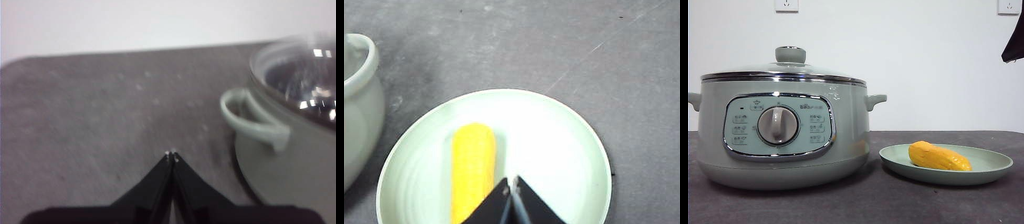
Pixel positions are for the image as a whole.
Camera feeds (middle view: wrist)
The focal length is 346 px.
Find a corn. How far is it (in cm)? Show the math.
Location: (472, 166)
Endpoints: (450, 176), (494, 176)
Size in pixels = 494 - 450 = 44 px
Actual size ≈ 3.7 cm
Depth = focal length × actual size / size in pixels = 346 × 3.7 / 44 = 29.1 cm
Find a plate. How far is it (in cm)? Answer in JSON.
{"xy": [560, 150], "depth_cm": 33.5}
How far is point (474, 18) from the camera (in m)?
0.502
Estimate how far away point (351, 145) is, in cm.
29.3
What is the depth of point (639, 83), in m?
0.391
